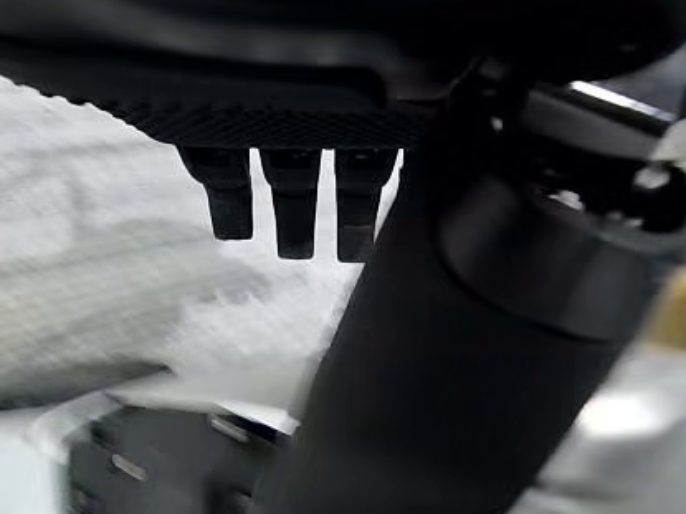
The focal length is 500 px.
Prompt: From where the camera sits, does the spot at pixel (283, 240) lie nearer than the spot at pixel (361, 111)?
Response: No

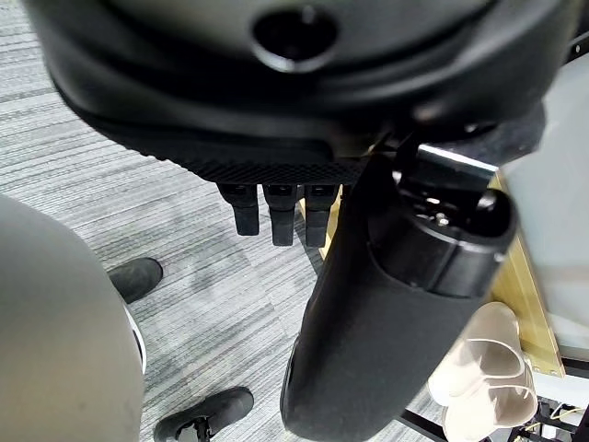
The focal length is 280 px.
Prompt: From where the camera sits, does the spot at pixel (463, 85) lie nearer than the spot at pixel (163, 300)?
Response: Yes

